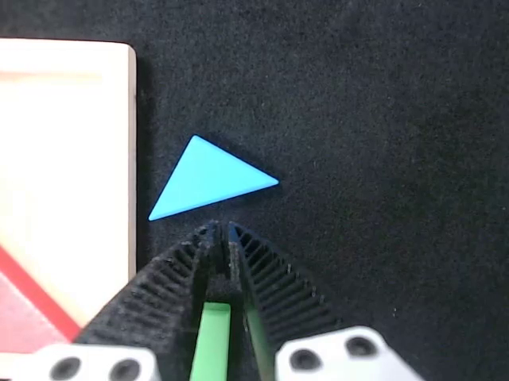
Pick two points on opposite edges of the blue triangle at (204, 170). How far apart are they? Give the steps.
Physical size ≈ 2.4 cm
Opposite edges: (194, 135), (214, 202)
Size in pixels = sqrt((214 - 194)^2 + (202 - 135)^2) = 70 px
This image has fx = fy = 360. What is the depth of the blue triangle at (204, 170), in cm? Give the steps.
Distance = focal length * physical size / size in pixels = 360 * 2.4 / 70 = 12.3 cm
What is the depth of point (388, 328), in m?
0.139
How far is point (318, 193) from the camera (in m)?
0.135
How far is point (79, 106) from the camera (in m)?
0.131
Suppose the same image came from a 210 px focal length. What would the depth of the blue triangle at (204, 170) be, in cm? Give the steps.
Distance = focal length * physical size / size in pixels = 210 * 2.4 / 70 = 7.2 cm
